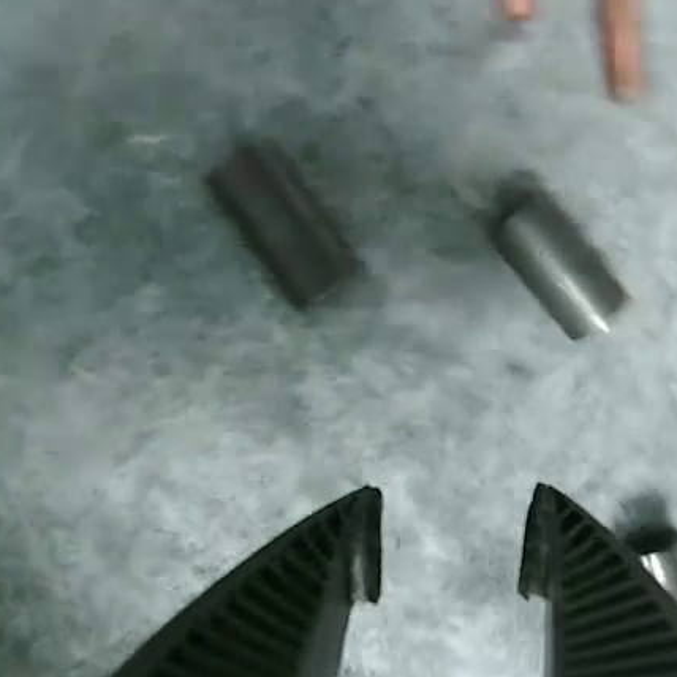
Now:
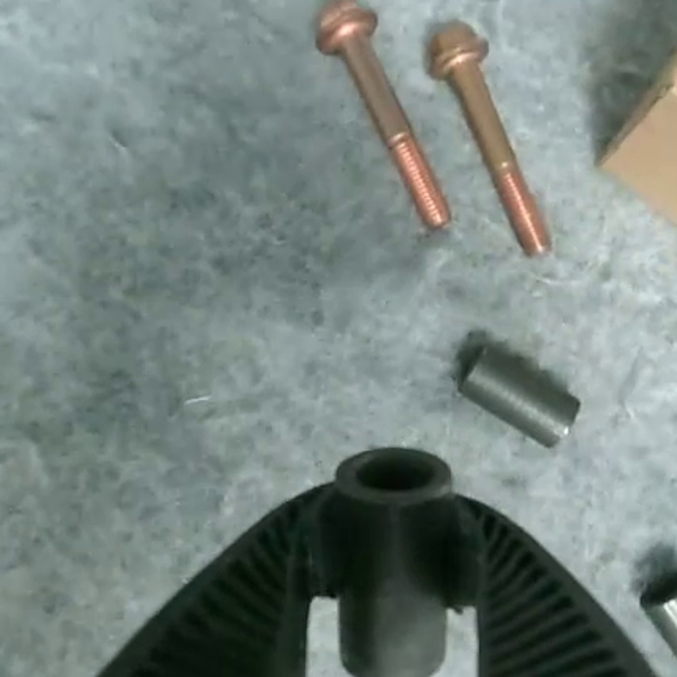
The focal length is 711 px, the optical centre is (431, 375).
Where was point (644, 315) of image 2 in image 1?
out of view
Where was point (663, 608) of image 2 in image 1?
[640, 560]
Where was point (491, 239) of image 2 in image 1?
[574, 59]
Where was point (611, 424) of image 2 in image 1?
[646, 335]
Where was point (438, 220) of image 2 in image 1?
[521, 11]
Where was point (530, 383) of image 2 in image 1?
[578, 257]
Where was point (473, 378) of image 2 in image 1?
[512, 229]
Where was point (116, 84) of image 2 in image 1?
out of view
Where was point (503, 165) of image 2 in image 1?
out of view
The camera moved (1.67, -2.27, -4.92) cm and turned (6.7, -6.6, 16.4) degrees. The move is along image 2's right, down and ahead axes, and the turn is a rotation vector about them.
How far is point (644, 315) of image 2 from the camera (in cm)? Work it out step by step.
Same point in image 1: out of view, so can't triangulate
Estimated depth ≈ 23.5 cm
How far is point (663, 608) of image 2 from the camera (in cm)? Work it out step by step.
Same point in image 1: (640, 560)
Lens distortion: small
Without the rotation = (640, 560) rotated by (-6.7, 6.6, -16.4) degrees = (801, 576)
Shift in x = 801 - 663 = 138 px
Pixels from centre = 801 - 431 = 370 px
Depth = (focal length * move right - pixels from centre * move ahead) / shift = (711 * 1.67 - 370 * (-4.92)) / 138 = (1187.37 - (-1820.4)) / 138 = 3007.77 / 138 = 21.8 cm
